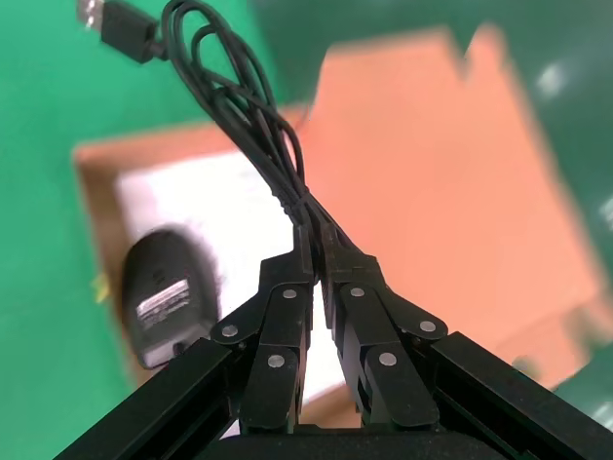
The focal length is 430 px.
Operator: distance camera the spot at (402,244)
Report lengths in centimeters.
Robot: around 33.0 cm
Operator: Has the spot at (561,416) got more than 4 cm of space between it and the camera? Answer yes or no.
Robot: yes
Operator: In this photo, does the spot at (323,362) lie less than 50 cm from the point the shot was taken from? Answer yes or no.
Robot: yes
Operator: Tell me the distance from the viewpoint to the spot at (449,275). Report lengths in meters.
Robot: around 0.338 m
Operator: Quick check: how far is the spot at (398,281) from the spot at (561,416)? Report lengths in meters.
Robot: around 0.246 m
